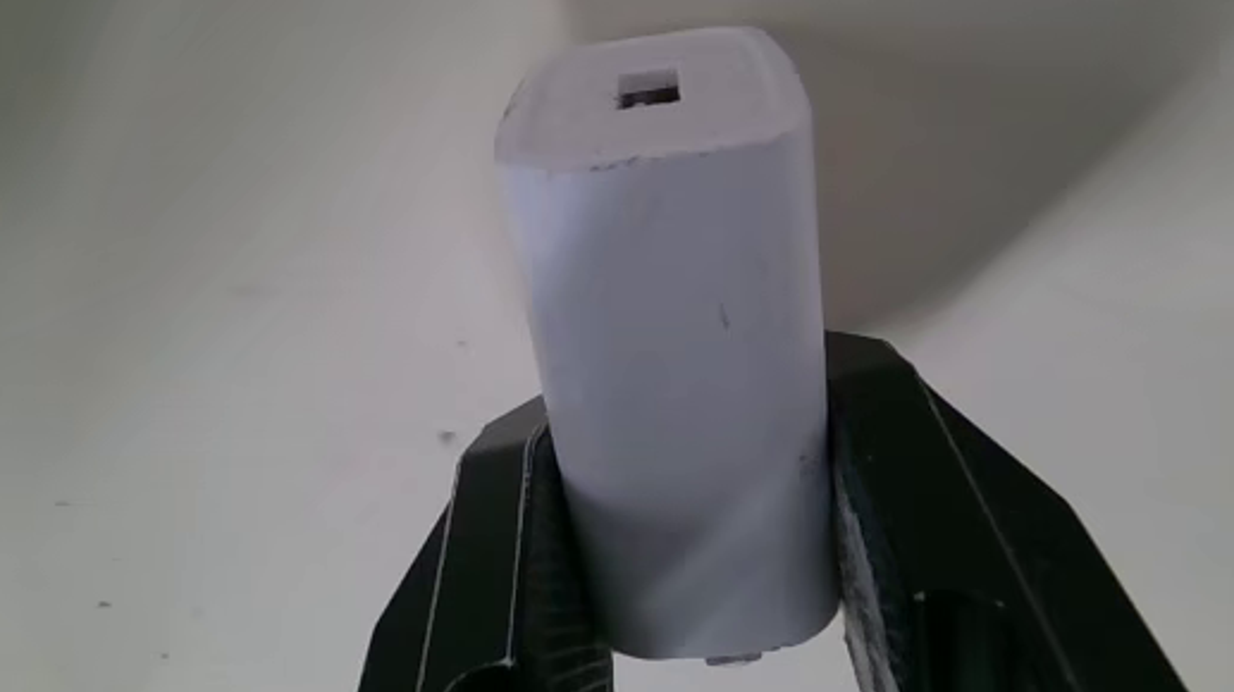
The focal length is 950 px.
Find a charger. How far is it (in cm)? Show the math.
Location: (679, 344)
Edges: (534, 354), (825, 338)
Apparent size = √((825 - 534)² + (354 - 338)²) = 291 px
Real size ≈ 2.2 cm
Distance from the camera = focal length · real size / apparent size = 950 · 2.2 / 291 = 7.2 cm
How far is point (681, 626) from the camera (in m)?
0.078
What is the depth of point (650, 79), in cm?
7.7
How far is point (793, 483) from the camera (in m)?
0.074
